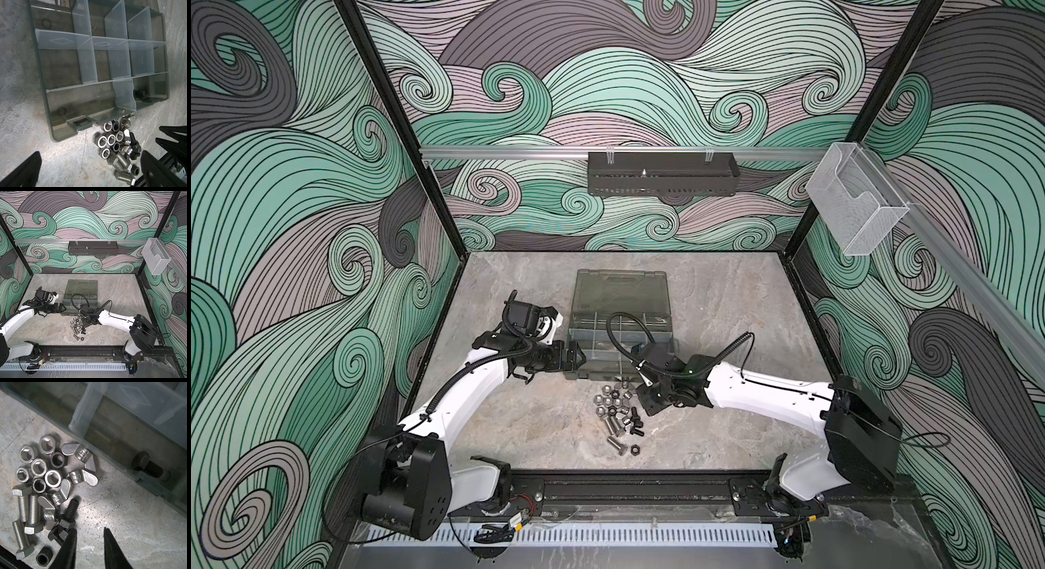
The black nut at x=44, y=557 sideways from the fingers: how far? Answer in mm. Digits only. Positive means right.
-69

Range to the black nut at x=44, y=557? Answer in mm. Digits only.
163

